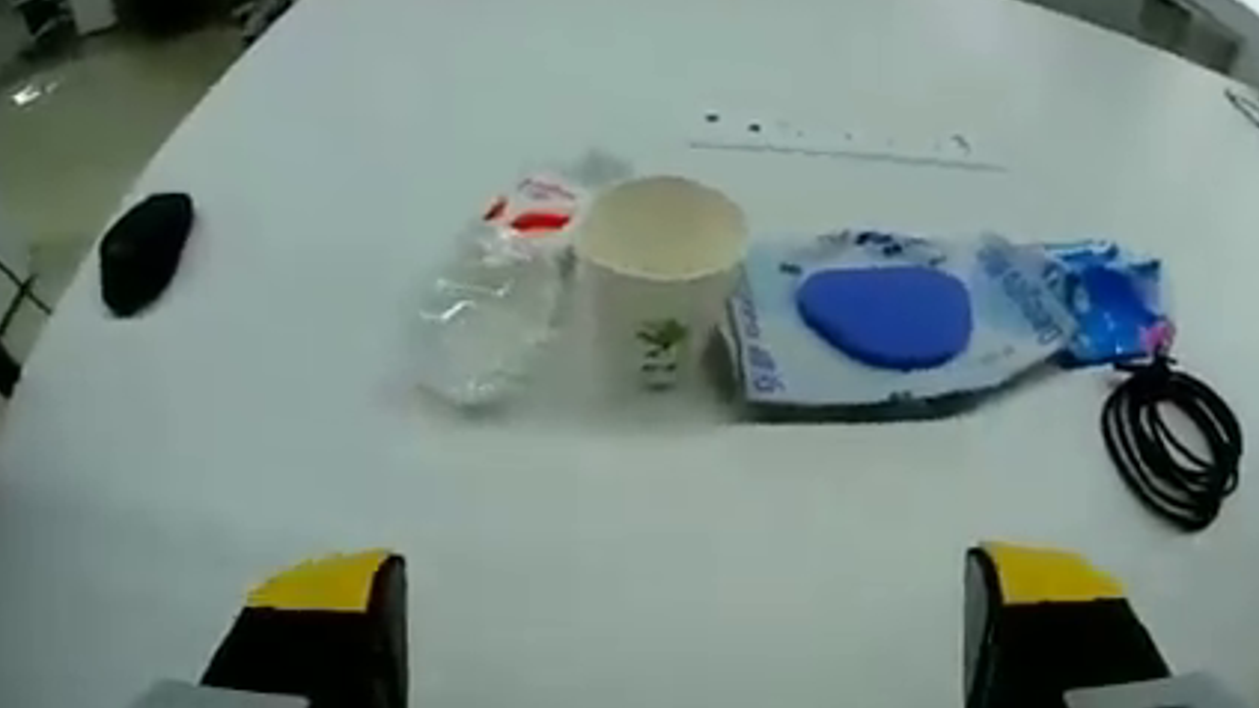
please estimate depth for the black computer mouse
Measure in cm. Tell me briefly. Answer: Looks like 28.8 centimetres.
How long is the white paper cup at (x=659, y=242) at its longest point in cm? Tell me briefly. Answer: Approximately 9.5 centimetres.
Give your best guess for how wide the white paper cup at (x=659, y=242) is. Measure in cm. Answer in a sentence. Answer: It measures about 6.6 centimetres.
